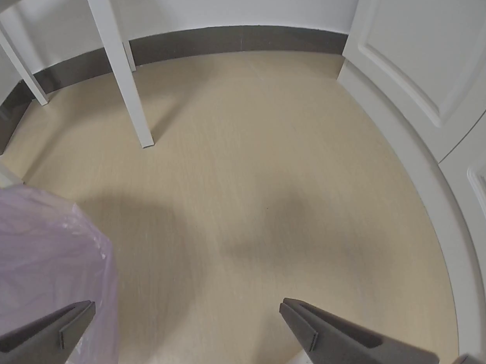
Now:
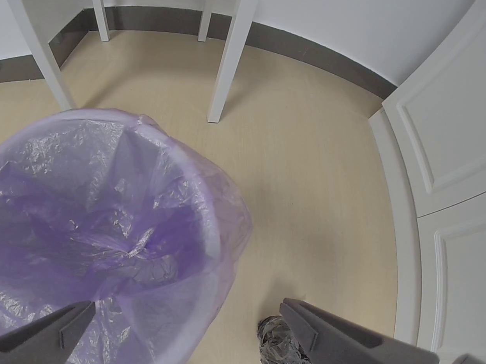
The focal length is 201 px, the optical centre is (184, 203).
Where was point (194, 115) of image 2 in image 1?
[128, 145]
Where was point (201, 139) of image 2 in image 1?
[137, 169]
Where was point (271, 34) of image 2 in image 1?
[199, 36]
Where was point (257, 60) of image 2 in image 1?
[193, 67]
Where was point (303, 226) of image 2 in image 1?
[291, 231]
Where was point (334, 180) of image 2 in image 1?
[317, 159]
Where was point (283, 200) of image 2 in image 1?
[253, 207]
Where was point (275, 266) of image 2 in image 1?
[264, 299]
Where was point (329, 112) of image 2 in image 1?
[288, 87]
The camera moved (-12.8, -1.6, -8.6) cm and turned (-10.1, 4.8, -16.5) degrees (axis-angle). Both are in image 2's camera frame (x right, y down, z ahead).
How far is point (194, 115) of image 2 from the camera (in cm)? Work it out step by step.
Match in image 1: (128, 145)
Lens distortion: too large to triangulate
Depth by eye ≈ 46.4 cm
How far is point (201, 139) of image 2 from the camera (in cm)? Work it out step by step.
Match in image 1: (137, 169)
Lens distortion: small
With the camera's turn undone = (137, 169) rotated by (10.1, -4.8, 16.5) degrees = (134, 115)
Parallax in x = 134 - 201 = -67 px
Pixels from centre = 134 - 184 = -50 px
Depth = (focal length * move right - pixels from centre * move ahead) / parallax = (201 * (-12.8) - (-50) * (-8.6)) / (-67) = (-2572.8 - 430) / (-67) = -3002.8 / (-67) = 44.8 cm
